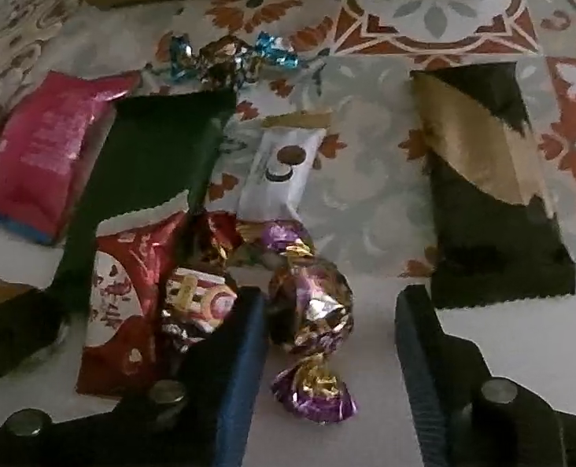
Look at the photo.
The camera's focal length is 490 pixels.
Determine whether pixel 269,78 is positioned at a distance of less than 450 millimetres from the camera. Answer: Yep.
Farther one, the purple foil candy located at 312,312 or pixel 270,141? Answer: Pixel 270,141.
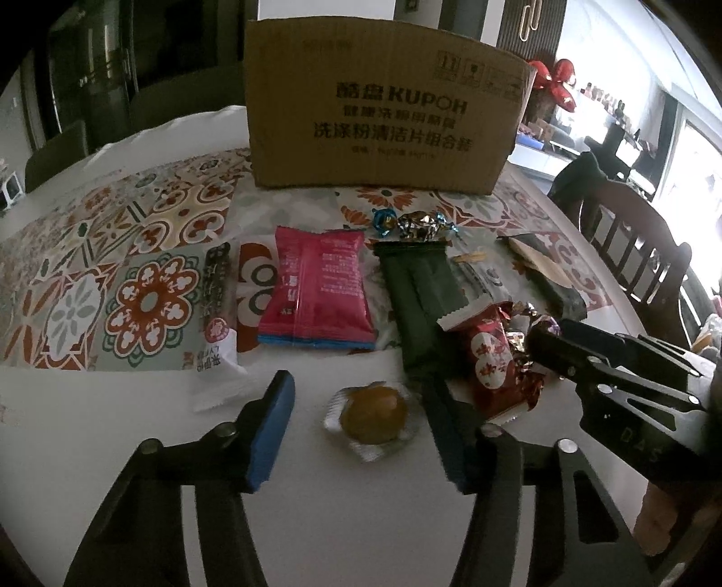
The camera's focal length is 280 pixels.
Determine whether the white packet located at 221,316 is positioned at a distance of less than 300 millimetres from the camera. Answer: Yep.
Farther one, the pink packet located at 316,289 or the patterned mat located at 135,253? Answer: The patterned mat.
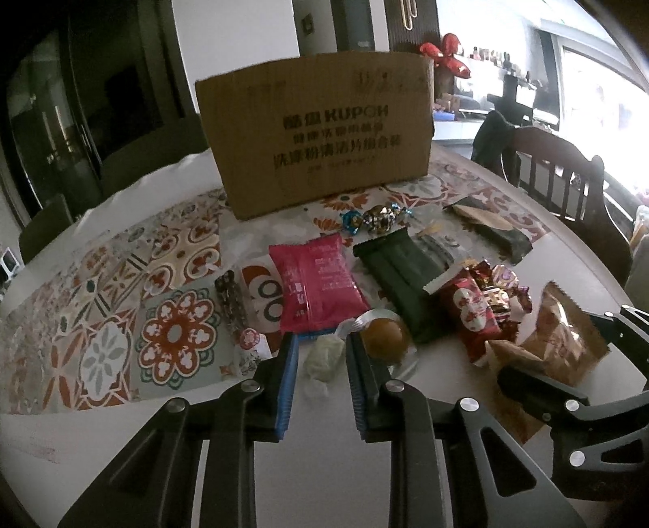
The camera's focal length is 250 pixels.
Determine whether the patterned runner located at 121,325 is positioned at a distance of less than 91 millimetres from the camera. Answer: Nope.
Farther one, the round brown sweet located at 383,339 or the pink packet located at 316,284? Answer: The pink packet.
